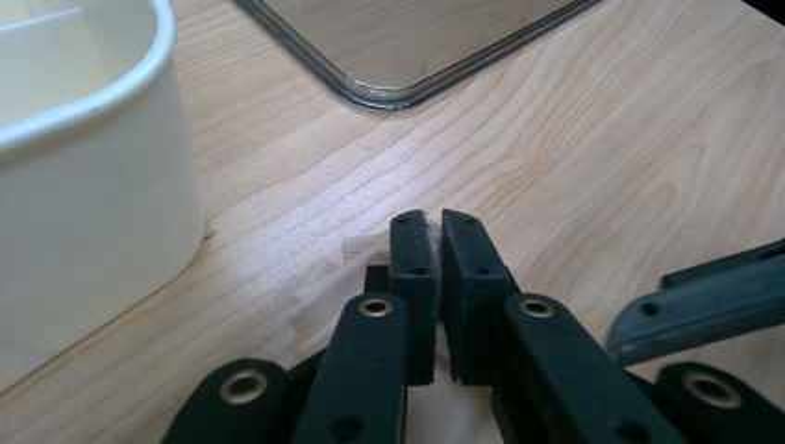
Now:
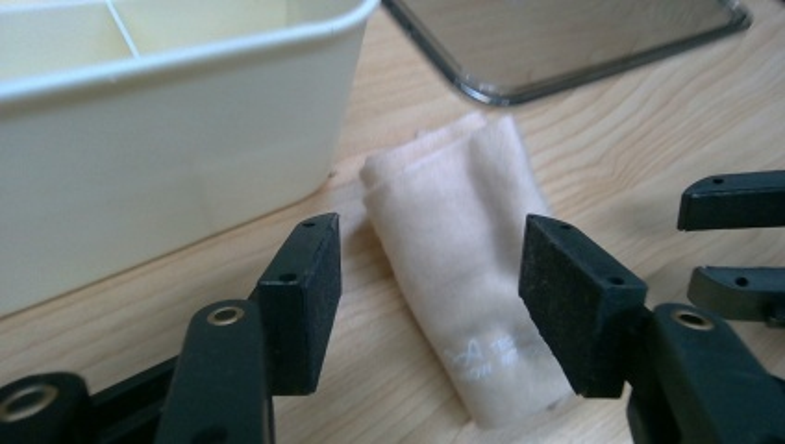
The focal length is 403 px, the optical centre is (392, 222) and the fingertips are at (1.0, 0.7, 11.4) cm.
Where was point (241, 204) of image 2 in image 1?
[82, 315]
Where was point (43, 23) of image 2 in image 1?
out of view
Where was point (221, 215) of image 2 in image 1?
[50, 340]
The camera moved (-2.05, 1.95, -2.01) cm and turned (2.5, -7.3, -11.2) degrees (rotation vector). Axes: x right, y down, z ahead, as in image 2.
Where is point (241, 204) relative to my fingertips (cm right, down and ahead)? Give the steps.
Match in image 1: (82, 315)
Lens distortion: small
With the camera's turn undone = (82, 315) rotated by (-2.5, 7.3, 11.2) degrees = (142, 272)
Shift in x = 142 - 241 = -99 px
Pixels from centre = 142 - 392 = -250 px
Depth = (focal length * move right - pixels from centre * move ahead) / shift = (403 * (-2.05) - (-250) * (-2.01)) / (-99) = (-826.15 - 502.5) / (-99) = -1328.65 / (-99) = 13.4 cm
Right of the camera = (x - centre x) * depth / focal length = (241 - 392) * 13.4 / 403 = -5.0 cm
Down from the camera = (y - centre y) * depth / focal length = (204 - 222) * 13.4 / 403 = -0.6 cm
Offset = (right, down, depth) - fingertips = (-5.0, -0.6, 13.4) - (1.0, 0.7, 11.4) = (-6.0, -1.3, 2.0) cm
Between the fingers? no
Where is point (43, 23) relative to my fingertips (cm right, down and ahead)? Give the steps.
Match in image 1: out of view, so can't triangulate
Estimated depth ≈ 11.2 cm
Right of the camera = (x - centre x) * depth / focal length = (43 - 392) * 11.2 / 403 = -9.7 cm
Down from the camera = (y - centre y) * depth / focal length = (23 - 222) * 11.2 / 403 = -5.5 cm
Offset = (right, down, depth) - fingertips = (-9.7, -5.5, 11.2) - (1.0, 0.7, 11.4) = (-10.7, -6.2, -0.2) cm
Between the fingers? no
